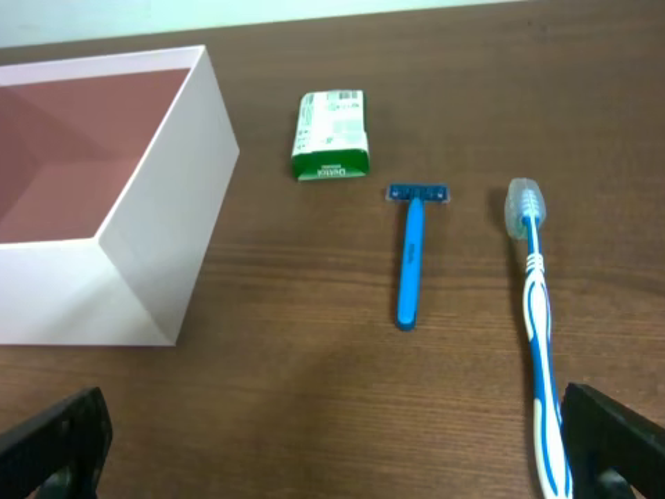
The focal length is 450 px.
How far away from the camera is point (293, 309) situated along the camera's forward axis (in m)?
0.270

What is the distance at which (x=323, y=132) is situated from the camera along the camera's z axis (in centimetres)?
34.1

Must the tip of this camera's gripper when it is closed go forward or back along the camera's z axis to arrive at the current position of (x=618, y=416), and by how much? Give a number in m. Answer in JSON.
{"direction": "back", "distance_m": 0.020}

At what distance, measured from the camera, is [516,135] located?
14.06 inches

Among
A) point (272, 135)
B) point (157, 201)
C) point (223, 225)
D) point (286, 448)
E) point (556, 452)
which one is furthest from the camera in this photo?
point (272, 135)

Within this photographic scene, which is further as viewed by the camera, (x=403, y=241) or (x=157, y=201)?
(x=403, y=241)

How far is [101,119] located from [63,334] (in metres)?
0.193

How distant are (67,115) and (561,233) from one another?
38.8 centimetres

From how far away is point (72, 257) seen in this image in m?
0.202

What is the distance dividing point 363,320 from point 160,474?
0.425 ft

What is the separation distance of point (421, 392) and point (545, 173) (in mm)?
192

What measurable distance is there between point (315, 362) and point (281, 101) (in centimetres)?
28.2

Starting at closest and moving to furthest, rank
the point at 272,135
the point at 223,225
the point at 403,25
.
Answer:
the point at 223,225 < the point at 272,135 < the point at 403,25

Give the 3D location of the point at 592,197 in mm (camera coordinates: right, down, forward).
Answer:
(174, -35, 302)

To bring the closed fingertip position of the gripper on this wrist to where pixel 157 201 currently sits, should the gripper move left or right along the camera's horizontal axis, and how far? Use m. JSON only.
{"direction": "left", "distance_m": 0.095}

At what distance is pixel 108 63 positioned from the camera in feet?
1.089

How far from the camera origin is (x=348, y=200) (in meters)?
0.329

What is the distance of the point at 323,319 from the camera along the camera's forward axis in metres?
0.263

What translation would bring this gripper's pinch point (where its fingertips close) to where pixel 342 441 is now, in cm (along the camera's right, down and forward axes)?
(0.7, 5.8, 12.1)

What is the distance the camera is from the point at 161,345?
0.866 ft

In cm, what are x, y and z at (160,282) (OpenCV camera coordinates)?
(-9.7, 1.8, 25.1)

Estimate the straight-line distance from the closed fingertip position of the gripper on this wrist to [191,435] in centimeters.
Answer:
16.0

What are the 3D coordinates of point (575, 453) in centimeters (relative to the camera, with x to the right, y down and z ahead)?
(4.4, 3.7, 8.2)

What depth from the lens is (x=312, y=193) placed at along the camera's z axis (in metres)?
0.339

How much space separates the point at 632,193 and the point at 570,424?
0.906 feet

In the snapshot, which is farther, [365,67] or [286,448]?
[365,67]

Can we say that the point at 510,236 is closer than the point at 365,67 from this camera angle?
Yes
